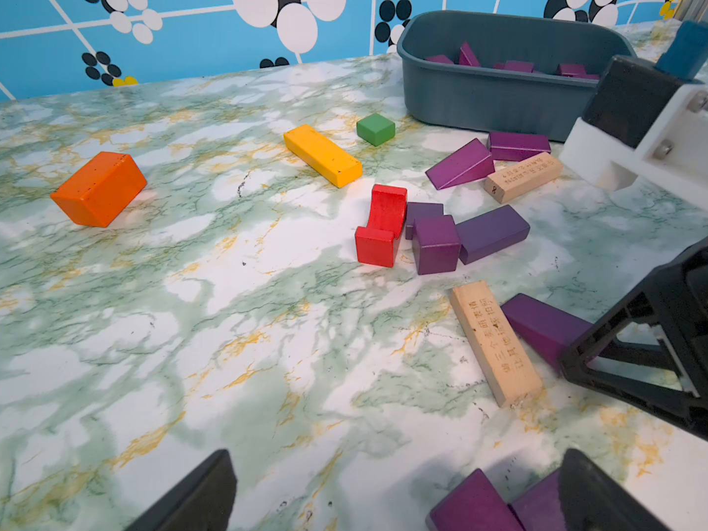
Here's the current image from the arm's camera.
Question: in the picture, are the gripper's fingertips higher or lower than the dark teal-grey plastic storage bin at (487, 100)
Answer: Lower.

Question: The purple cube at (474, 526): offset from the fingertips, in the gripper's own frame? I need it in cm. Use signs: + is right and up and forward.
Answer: (3.5, -6.1, 1.8)

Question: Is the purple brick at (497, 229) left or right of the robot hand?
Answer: right

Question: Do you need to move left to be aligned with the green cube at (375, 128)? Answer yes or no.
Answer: Yes.

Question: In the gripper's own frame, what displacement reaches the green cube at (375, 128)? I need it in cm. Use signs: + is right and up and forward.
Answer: (-1.5, 6.1, 31.7)

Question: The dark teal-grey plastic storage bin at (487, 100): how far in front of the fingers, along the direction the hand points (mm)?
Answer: 316

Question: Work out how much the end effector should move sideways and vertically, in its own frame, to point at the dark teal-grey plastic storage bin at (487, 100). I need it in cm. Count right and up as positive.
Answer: (9.9, 8.6)

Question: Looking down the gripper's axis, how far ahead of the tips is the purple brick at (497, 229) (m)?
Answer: 0.189

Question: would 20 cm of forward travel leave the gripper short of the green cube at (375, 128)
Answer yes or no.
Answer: Yes.

